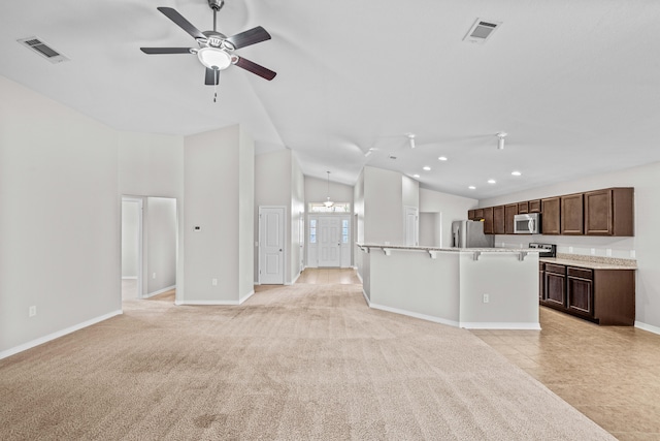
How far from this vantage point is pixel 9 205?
375 centimetres

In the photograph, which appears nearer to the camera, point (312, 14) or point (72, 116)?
point (312, 14)

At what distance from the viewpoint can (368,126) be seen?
532 centimetres

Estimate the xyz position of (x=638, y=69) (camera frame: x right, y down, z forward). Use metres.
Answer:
(2.40, -1.17, 2.64)

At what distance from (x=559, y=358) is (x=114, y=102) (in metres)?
6.38

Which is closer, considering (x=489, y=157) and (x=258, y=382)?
(x=258, y=382)

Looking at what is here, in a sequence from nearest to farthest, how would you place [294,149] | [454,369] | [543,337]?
[454,369], [543,337], [294,149]

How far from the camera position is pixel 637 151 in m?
4.34

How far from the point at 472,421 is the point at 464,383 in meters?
0.64

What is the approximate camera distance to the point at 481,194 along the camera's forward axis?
30.2ft

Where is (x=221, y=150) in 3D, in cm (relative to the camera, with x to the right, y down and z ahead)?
(-199, -129, 623)

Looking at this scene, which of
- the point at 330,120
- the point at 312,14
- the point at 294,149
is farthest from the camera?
the point at 294,149

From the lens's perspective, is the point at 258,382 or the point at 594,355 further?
the point at 594,355

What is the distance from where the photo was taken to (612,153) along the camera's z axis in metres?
4.54

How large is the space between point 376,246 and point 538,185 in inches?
147

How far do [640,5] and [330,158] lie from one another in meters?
6.66

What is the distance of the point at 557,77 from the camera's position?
296cm

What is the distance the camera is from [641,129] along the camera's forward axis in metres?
3.72

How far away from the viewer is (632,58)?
8.27ft

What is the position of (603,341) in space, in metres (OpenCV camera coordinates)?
(3.48, 1.53, 4.32)

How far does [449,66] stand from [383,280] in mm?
3678

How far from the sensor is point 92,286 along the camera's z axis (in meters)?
5.00

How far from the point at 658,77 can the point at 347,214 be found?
9.64 m
